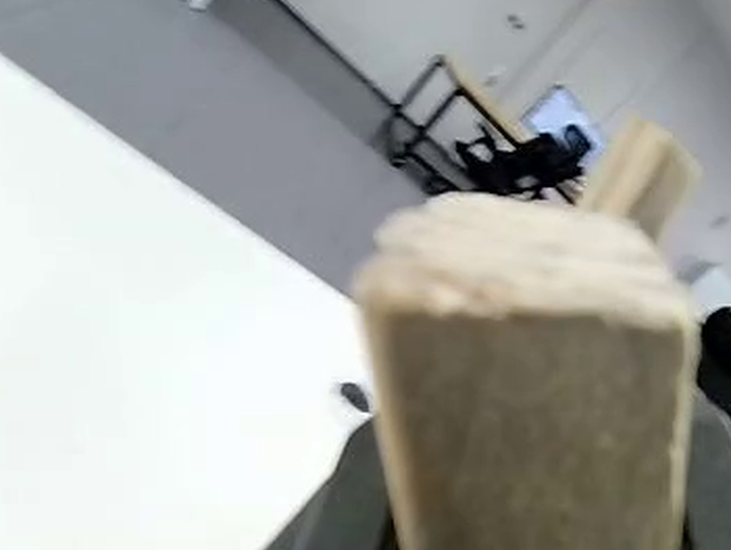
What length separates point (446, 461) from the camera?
0.053 m

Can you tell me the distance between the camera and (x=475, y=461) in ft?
0.171

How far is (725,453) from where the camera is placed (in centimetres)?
5.9

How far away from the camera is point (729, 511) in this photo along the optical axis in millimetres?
52

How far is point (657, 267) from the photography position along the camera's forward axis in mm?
55

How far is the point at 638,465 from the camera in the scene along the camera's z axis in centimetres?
4.9

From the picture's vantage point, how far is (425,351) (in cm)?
5.2
